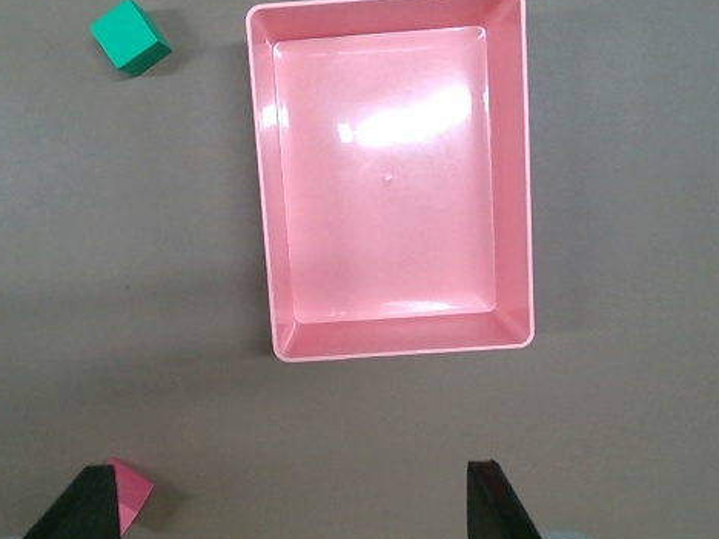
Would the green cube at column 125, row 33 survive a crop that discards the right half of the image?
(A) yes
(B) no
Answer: (A)
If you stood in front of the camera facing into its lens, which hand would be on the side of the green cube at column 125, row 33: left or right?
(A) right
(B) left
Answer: (A)
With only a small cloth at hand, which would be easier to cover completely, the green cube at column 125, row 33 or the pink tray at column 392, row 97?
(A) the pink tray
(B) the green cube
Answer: (B)
